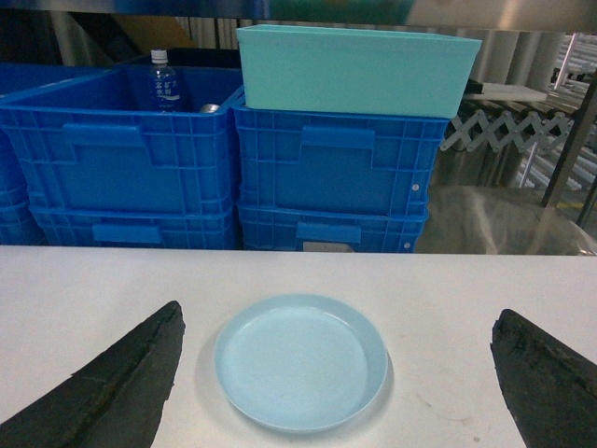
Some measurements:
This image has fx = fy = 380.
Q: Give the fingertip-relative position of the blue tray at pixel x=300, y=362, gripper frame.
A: 15 millimetres to the left; 255 millimetres down; 203 millimetres forward
